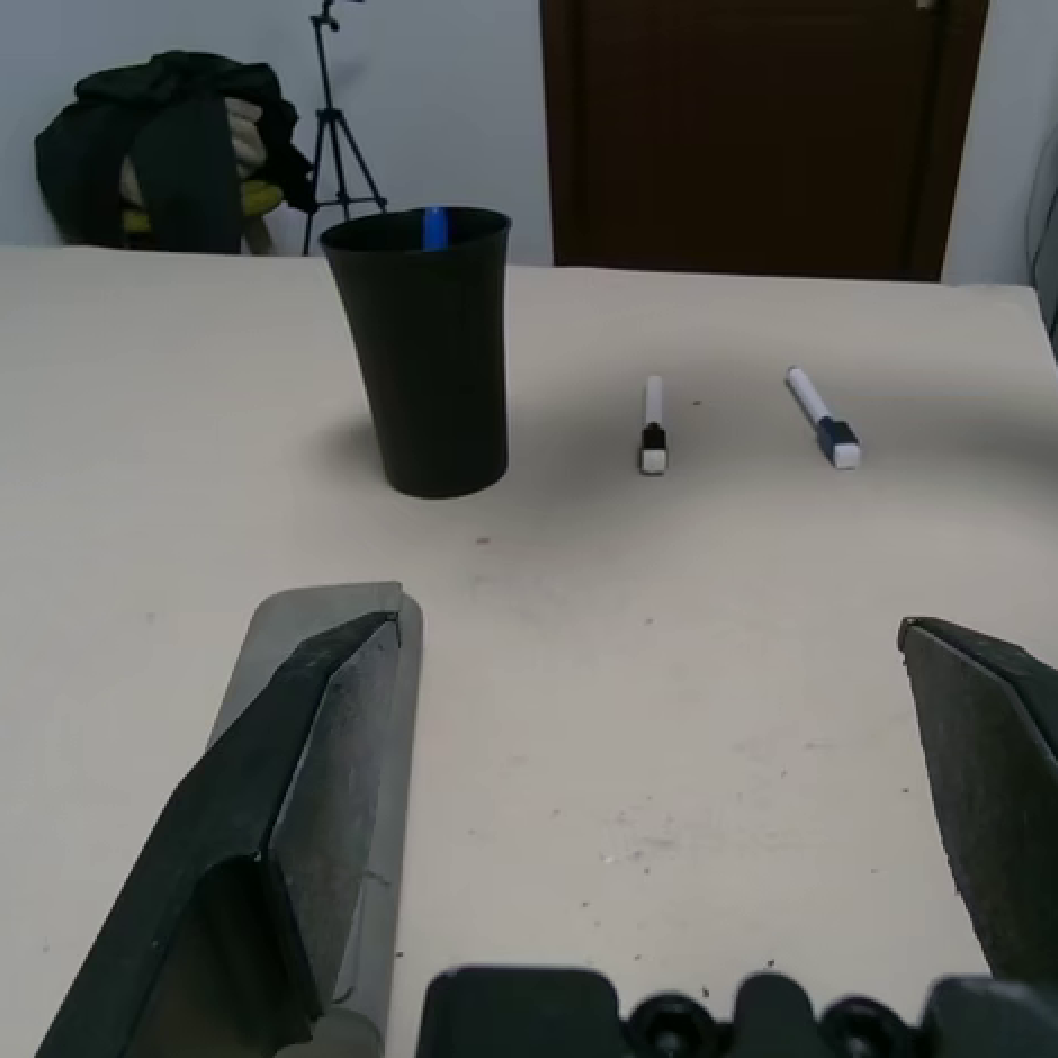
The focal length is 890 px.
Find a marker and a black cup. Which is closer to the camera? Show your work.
Marker: at (838, 440), depth ≈ 42.0 cm
Black cup: at (422, 309), depth ≈ 35.9 cm
Comparison: 35.9 < 42.0
Closer: black cup
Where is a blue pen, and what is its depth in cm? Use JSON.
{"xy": [437, 223], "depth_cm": 40.7}
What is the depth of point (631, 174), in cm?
202.8
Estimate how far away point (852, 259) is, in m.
1.987
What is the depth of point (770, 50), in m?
1.815
